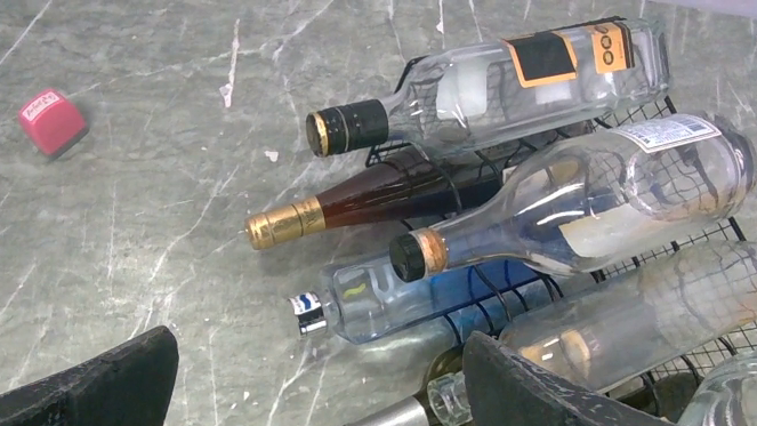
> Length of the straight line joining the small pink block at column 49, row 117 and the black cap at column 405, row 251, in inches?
12.4
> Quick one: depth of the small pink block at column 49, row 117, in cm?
39.4
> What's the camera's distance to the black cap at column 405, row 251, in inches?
11.2
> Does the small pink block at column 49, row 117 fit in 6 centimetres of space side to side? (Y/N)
Y
